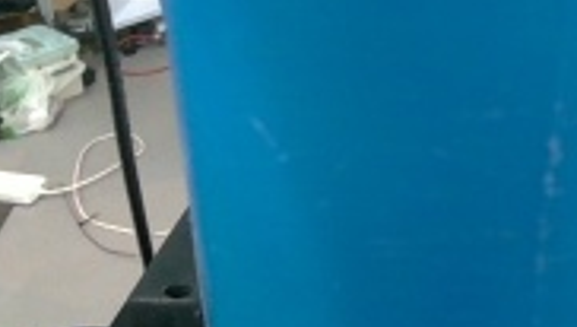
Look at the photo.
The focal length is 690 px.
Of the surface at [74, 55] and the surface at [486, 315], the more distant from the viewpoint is the surface at [74, 55].
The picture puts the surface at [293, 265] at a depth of 2 in.
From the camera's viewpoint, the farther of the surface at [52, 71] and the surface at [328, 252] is the surface at [52, 71].
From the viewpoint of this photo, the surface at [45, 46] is 86 in away.
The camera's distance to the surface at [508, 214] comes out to 2 in.
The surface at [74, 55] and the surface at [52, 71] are 4 in apart.
